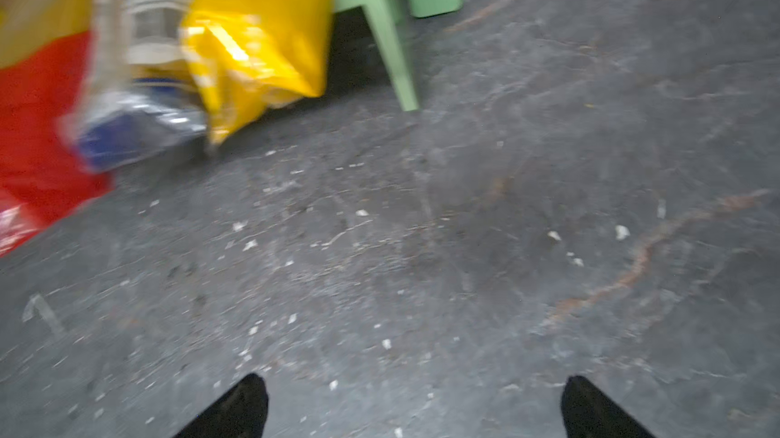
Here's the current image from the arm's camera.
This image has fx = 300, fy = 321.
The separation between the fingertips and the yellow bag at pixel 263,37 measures 13.9 cm.
